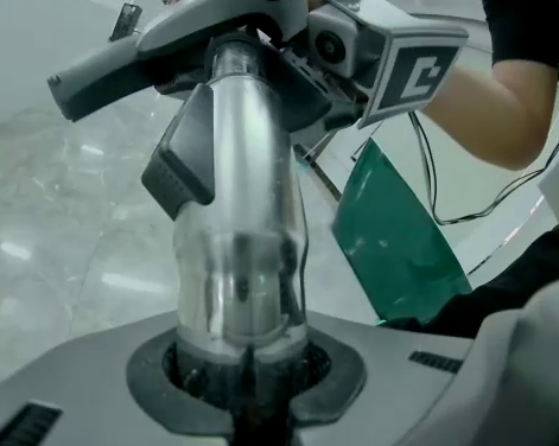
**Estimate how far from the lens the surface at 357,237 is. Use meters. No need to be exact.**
The distance between the lens and the surface at 357,237 is 1.16m.

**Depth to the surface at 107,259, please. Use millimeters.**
In camera coordinates, the surface at 107,259 has a depth of 303mm.

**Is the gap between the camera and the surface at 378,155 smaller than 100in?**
yes

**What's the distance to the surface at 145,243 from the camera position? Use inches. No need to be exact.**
Relative to the camera, the surface at 145,243 sits at a depth of 16in.

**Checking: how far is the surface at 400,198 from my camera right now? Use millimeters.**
The distance between the lens and the surface at 400,198 is 994mm.

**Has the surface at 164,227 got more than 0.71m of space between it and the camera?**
no

